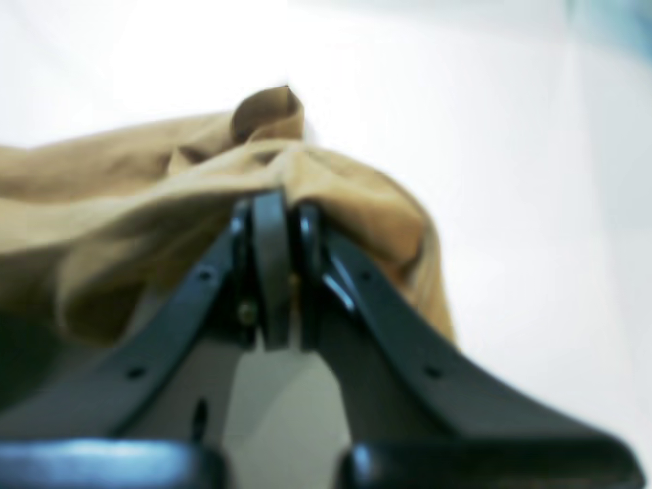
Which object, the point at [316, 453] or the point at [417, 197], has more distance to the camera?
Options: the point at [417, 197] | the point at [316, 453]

the point at [417, 197]

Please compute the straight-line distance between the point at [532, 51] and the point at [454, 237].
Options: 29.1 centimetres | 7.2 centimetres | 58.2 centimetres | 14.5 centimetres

29.1 centimetres

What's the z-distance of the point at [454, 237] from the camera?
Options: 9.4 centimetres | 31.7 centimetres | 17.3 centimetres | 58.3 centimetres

31.7 centimetres

